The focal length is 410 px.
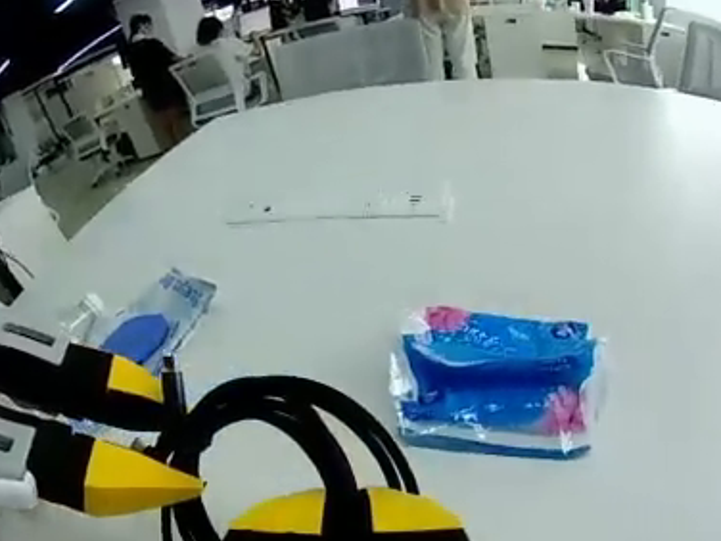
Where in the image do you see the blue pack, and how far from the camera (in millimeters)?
[497, 380], 240 millimeters

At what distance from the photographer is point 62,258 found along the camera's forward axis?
0.63 m

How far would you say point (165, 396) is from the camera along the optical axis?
0.14 metres

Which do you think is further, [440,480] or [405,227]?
[405,227]

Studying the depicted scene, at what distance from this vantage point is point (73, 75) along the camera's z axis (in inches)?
163.88

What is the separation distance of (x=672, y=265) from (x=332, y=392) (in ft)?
1.14

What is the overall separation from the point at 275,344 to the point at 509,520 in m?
0.23

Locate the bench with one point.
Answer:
[700,204]

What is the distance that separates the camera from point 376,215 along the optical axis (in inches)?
18.03

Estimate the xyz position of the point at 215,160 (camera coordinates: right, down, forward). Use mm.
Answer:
(-292, -231, 773)

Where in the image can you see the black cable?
(280, 436)

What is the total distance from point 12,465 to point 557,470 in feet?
0.88

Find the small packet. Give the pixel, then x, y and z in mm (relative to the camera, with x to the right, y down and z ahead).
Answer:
[146, 319], at (-223, 48, 378)

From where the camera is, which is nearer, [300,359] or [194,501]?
[194,501]

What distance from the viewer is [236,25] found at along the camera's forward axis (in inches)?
121.09

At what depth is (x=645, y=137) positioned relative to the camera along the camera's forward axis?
1.669 ft

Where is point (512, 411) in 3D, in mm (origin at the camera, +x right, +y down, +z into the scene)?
(96, 86, 229)

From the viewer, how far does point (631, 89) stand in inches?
27.94

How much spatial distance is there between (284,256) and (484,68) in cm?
288.1

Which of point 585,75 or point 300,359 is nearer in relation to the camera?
point 300,359

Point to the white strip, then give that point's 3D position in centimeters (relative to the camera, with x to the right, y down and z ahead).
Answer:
[340,208], at (-2.4, -7.6, 48.8)

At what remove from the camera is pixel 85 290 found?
499mm
